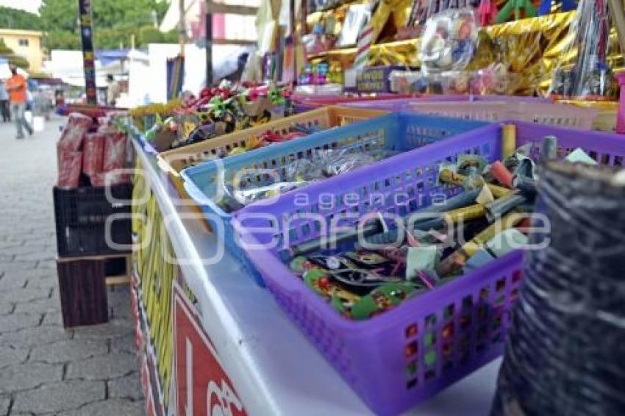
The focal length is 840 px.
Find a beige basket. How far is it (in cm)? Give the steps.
Location: (240, 137)
Endpoints: (159, 166), (386, 111)
Span in the image = √((386 − 159)² + (166 − 111)²) = 234 px
Actual span ≈ 31.7 cm
Depth = focal length × actual span / span in the image = 840 × 31.7 / 234 = 113.8 cm
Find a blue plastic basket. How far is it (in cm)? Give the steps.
Location: (302, 148)
Endpoints: (194, 199), (483, 122)
Span in the image = √((483 − 194)² + (199 − 122)²) = 299 px
Actual span ≈ 35.7 cm
Depth = focal length × actual span / span in the image = 840 × 35.7 / 299 = 100.3 cm
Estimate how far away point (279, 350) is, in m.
0.710
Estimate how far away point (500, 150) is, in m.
0.922
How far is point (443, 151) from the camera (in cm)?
86.6
